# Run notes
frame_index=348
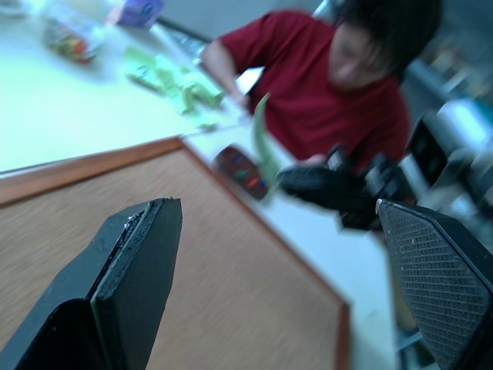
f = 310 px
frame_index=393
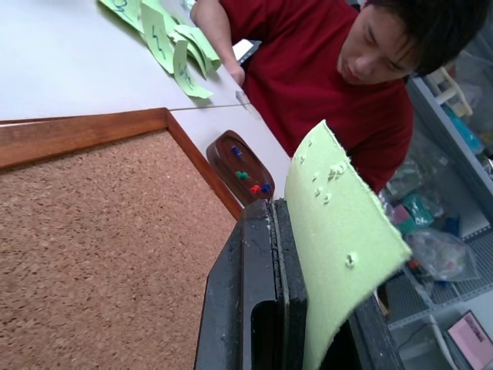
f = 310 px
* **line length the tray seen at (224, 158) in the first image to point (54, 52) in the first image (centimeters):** 22.9
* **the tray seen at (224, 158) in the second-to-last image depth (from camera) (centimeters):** 41.3
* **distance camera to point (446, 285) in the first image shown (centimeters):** 7.0
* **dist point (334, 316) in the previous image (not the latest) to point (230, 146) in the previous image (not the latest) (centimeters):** 27.3
